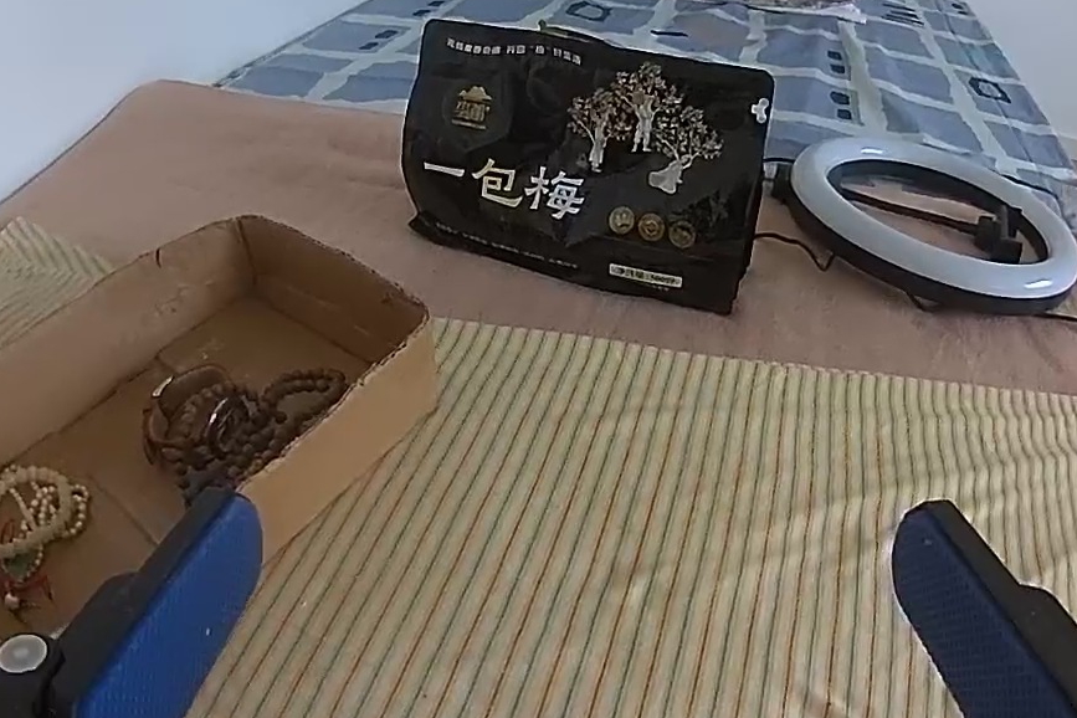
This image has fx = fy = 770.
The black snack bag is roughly 151 millimeters across.
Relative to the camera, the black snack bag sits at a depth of 475 millimeters.
